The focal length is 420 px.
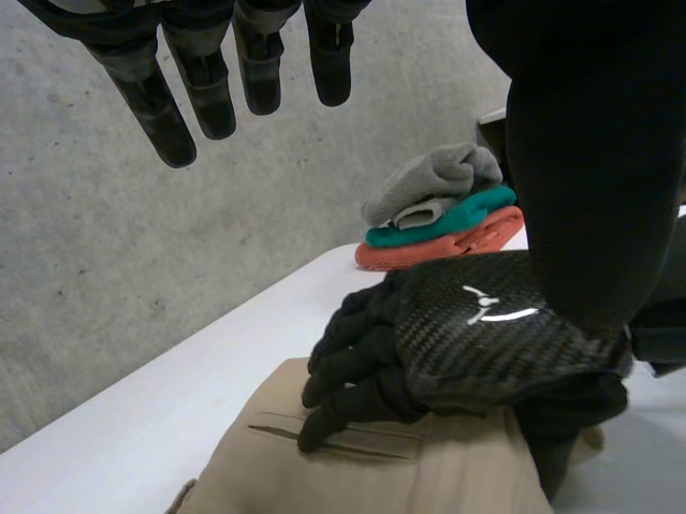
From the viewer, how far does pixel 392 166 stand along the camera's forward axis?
3.939 feet

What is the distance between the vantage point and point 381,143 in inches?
45.88

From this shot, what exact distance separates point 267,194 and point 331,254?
19.1 cm

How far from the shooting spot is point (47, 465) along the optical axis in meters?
0.448

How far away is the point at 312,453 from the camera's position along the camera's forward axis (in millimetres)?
224

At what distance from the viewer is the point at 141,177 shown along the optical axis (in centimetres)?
66.6

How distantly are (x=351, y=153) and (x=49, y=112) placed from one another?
2.134 ft

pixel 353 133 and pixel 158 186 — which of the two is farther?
pixel 353 133

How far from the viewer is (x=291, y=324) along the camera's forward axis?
604 mm

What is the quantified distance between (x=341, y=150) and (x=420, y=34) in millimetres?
609

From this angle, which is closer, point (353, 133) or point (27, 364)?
point (27, 364)

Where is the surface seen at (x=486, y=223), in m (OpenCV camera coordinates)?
(0.211, -0.049, 0.619)

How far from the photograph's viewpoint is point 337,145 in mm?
1028

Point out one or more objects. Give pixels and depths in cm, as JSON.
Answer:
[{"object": "pocket slit", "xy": [333, 442], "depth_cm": 22.1}]

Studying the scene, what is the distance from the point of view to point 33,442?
51.6 cm

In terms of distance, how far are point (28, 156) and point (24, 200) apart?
0.060m

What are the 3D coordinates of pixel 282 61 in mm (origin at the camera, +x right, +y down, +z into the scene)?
(-129, -420, 905)
